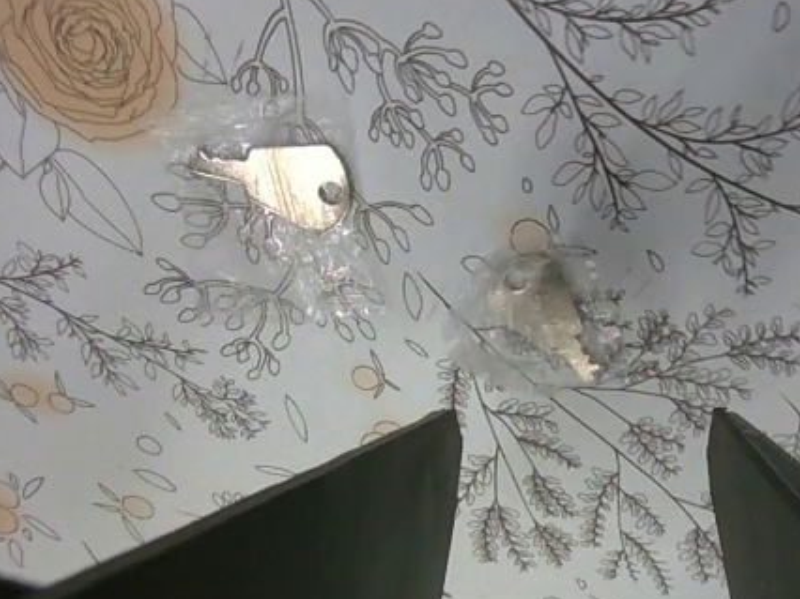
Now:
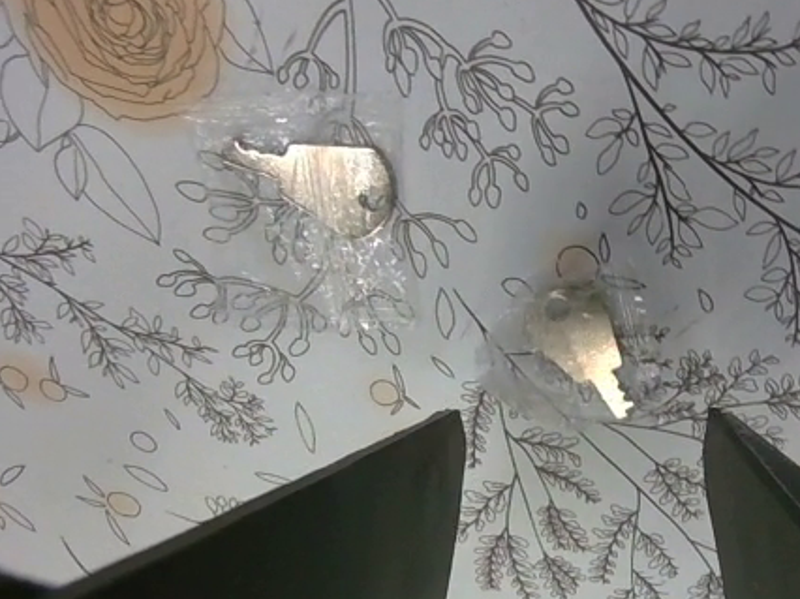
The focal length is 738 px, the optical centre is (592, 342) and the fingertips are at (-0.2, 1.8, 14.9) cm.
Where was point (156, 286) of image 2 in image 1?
[144, 295]
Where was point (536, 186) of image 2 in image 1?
[482, 166]
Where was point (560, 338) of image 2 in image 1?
[522, 310]
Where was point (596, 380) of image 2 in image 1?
[561, 347]
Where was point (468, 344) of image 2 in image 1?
[437, 323]
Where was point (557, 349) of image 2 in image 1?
[521, 321]
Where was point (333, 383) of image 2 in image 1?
[317, 373]
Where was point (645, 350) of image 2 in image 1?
[604, 313]
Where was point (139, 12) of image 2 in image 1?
[100, 39]
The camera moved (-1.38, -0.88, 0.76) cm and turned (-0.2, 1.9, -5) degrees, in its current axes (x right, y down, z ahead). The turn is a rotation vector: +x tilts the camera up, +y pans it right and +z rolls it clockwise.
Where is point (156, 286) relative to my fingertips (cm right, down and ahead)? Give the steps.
In image 1: (144, 295)
Lens distortion: small
With the camera's turn undone = (144, 295) rotated by (0.2, -1.9, 5) degrees = (116, 251)
Parallax in x = 116 - 156 = -40 px
Pixels from centre = 116 - 592 = -476 px
Depth = (focal length × move right - pixels from centre × move ahead) / parallax = (738 × (-1.38) - (-476) × 0.76) / (-40) = (-1018.44 - (-361.76)) / (-40) = -656.68 / (-40) = 16.4 cm
Right of the camera = (x - centre x) × depth / focal length = (156 - 592) × 16.4 / 738 = -9.7 cm
Down from the camera = (y - centre y) × depth / focal length = (286 - 342) × 16.4 / 738 = -1.2 cm
Offset = (right, down, depth) - fingertips = (-9.7, -1.2, 16.4) - (-0.2, 1.8, 14.9) = (-9.5, -3.0, 1.5) cm
Would the fingertips close on that exact spot? no
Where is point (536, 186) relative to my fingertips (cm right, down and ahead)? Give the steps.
In image 1: (482, 166)
Lens distortion: small
With the camera's turn undone = (482, 166) rotated by (0.2, -1.9, 5) degrees = (473, 152)
Parallax in x = 473 - 536 = -63 px
Pixels from centre = 473 - 592 = -119 px
Depth = (focal length × move right - pixels from centre × move ahead) / parallax = (738 × (-1.38) - (-119) × 0.76) / (-63) = (-1018.44 - (-90.44)) / (-63) = -928 / (-63) = 14.7 cm
Right of the camera = (x - centre x) × depth / focal length = (536 - 592) × 14.7 / 738 = -1.1 cm
Down from the camera = (y - centre y) × depth / focal length = (186 - 342) × 14.7 / 738 = -3.1 cm
Offset = (right, down, depth) - fingertips = (-1.1, -3.1, 14.7) - (-0.2, 1.8, 14.9) = (-0.9, -4.9, -0.2) cm
Would the fingertips close on that exact spot? no
